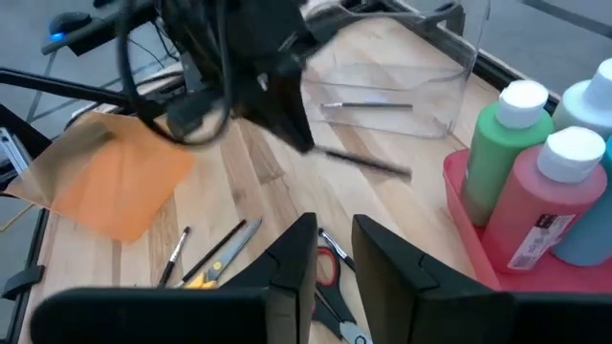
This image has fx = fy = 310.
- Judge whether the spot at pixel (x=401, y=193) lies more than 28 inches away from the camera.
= Nope
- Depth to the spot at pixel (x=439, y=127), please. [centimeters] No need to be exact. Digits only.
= 42
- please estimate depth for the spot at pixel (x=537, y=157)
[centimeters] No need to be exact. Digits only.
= 20
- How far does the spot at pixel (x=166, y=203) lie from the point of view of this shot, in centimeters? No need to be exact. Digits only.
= 48
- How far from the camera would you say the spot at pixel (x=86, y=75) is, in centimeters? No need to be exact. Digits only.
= 268
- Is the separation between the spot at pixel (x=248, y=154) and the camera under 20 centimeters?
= Nope
